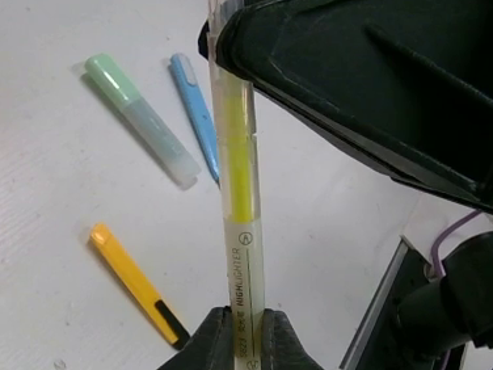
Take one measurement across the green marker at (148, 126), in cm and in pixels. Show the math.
Physical size ≈ 12.1 cm
Endpoints: (91, 56), (194, 183)
Size in pixels = √((194 − 91)² + (183 − 56)²) = 164 px
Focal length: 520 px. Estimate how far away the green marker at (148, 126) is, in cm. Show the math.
Depth = focal length × physical size ÷ size in pixels = 520 × 12.1 ÷ 164 = 38.4 cm
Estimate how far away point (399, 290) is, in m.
0.514
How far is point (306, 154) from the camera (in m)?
0.528
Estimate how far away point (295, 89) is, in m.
0.119
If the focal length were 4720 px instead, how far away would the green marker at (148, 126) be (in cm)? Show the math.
Depth = focal length × physical size ÷ size in pixels = 4720 × 12.1 ÷ 164 = 348.2 cm
